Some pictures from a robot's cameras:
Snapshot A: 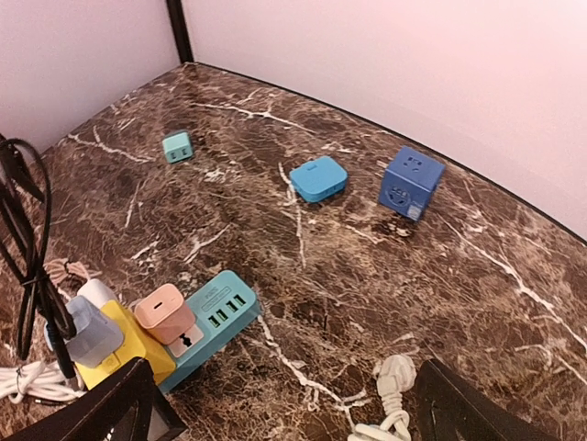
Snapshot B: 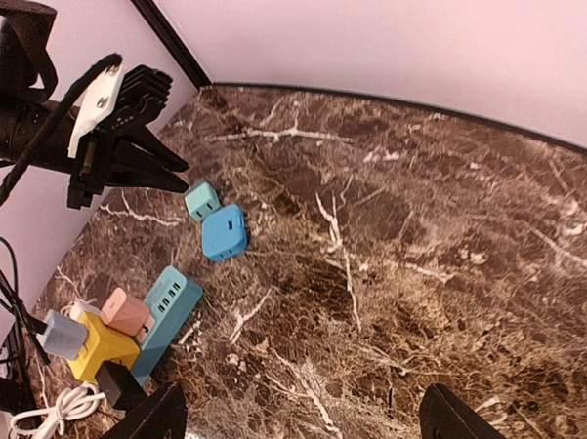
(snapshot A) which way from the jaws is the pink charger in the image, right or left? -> left
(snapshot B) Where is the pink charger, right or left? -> left
